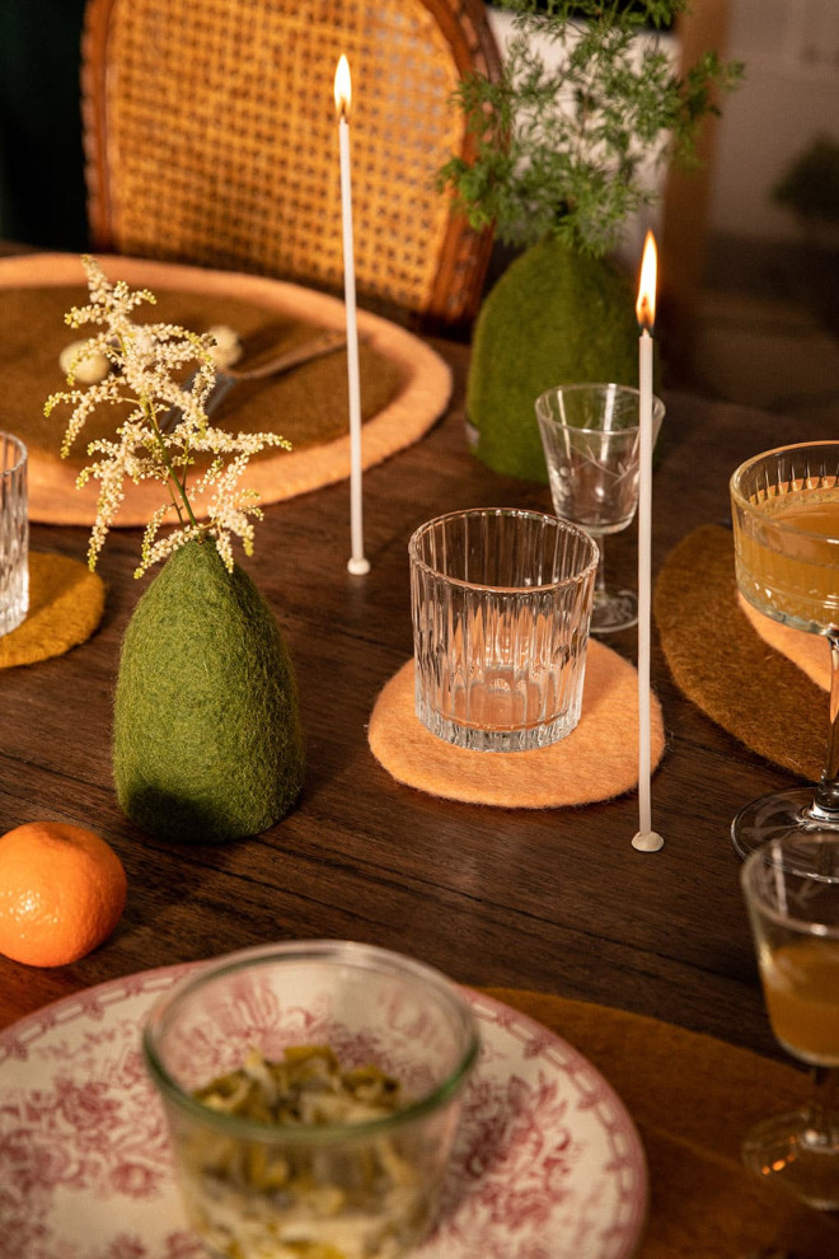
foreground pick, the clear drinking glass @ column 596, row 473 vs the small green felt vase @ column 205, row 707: The small green felt vase
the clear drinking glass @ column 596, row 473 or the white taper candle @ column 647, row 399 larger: The white taper candle
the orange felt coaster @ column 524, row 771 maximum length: 11.5 centimeters
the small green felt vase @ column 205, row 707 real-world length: 11.1 centimeters
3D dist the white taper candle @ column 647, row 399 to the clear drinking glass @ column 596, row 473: 18.7 centimeters
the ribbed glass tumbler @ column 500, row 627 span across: 6.9 centimeters
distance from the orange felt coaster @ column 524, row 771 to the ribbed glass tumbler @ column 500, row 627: 5.9 centimeters
